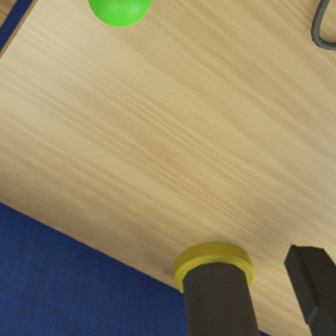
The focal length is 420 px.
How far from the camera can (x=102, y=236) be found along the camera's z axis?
46.1 cm

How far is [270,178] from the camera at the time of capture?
0.415 m

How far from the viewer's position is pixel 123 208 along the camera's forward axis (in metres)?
0.432

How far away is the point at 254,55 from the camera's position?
32.7 centimetres

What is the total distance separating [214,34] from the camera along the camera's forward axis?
0.312 m

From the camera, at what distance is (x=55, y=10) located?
0.948ft

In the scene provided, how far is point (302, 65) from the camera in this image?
335 mm

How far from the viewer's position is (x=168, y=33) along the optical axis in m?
0.308
